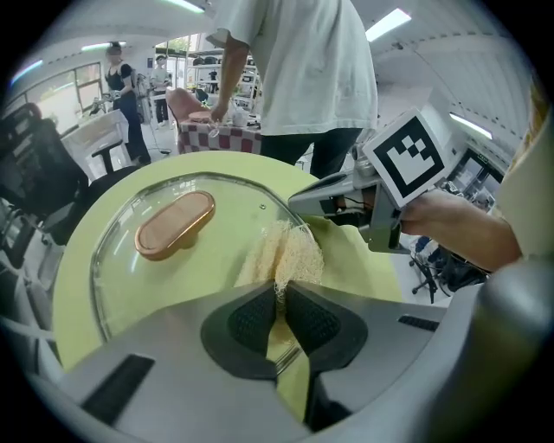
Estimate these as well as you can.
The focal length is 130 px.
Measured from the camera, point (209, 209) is 10.4 cm away.
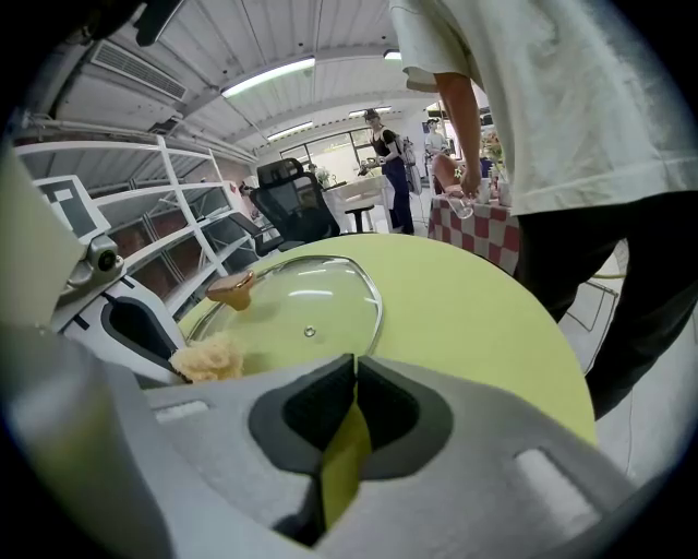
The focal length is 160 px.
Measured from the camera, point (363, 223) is 265.7 cm away.
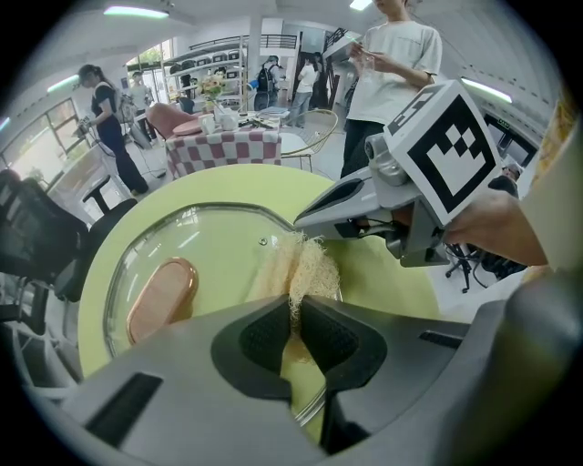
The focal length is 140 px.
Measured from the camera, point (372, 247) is 19.8 cm away.
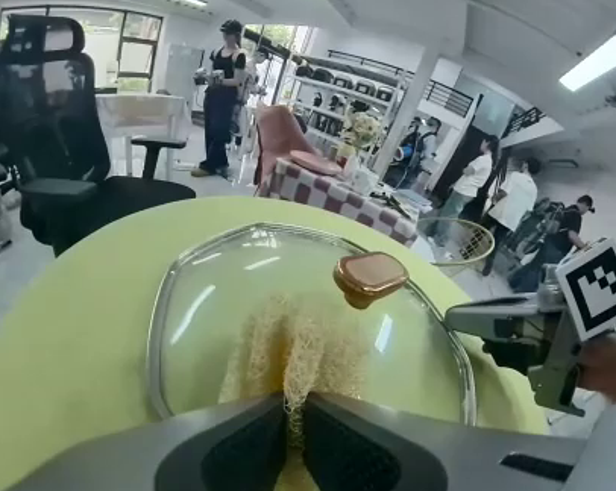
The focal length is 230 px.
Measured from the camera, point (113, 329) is 11.9 cm away.
